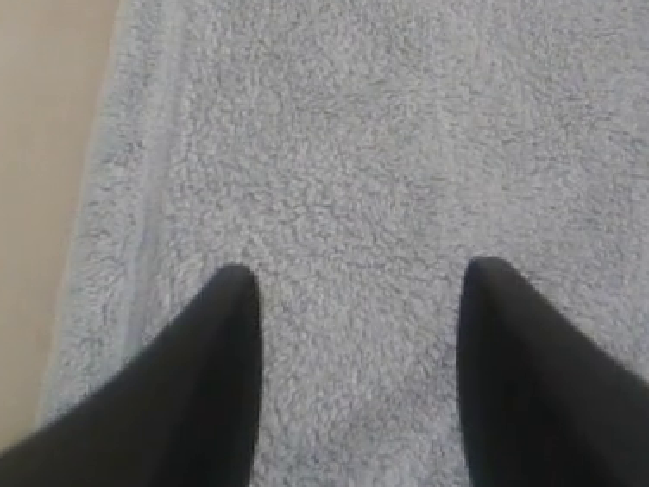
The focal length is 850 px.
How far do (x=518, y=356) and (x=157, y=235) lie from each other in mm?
144

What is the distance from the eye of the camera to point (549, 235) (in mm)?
228

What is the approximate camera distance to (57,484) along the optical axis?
6.7cm

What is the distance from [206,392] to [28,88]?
0.178 meters

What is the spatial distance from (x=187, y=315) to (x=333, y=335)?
114 millimetres

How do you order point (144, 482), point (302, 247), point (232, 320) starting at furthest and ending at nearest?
point (302, 247)
point (232, 320)
point (144, 482)

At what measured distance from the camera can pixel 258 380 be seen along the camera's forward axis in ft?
0.402

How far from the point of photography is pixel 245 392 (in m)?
0.111

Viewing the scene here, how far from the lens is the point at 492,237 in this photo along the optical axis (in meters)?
0.226

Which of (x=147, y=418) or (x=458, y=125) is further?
(x=458, y=125)

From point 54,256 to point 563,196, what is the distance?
0.137m

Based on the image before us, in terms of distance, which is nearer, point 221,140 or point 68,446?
point 68,446

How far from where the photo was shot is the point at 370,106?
0.235m

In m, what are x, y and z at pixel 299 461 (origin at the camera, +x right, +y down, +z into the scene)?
(-0.006, 0.050, 0.205)

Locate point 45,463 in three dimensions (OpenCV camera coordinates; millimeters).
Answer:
(-22, 17, 70)

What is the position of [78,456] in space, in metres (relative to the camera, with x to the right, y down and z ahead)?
(-0.019, 0.017, 0.071)

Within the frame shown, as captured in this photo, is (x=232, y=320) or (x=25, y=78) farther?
(x=25, y=78)

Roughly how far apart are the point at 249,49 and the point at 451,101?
0.059 meters

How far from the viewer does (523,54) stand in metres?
0.243

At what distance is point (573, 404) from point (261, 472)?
0.442 ft

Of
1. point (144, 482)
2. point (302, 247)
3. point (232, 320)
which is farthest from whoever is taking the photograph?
point (302, 247)

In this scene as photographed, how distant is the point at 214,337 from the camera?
94 mm

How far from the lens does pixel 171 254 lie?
0.219m
